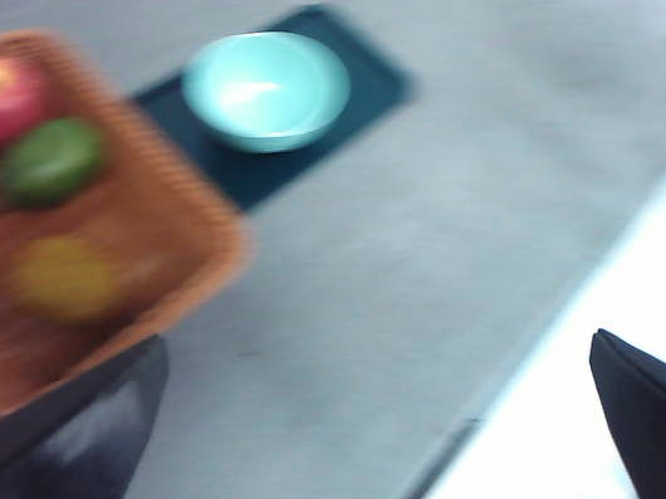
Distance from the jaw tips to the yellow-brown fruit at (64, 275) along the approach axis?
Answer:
9.5 in
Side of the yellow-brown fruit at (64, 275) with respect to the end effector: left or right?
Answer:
Left
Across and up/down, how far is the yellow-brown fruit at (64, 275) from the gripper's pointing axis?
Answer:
Left: 8.4 in, then down: 4.1 in
